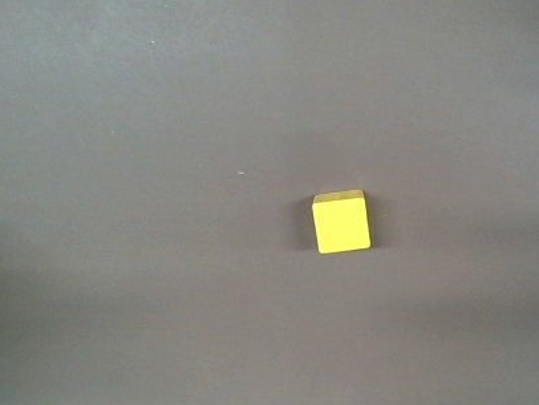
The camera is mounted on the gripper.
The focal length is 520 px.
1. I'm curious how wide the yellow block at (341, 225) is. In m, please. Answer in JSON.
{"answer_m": 0.048}
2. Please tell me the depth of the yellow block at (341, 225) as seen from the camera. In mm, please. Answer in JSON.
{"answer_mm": 482}
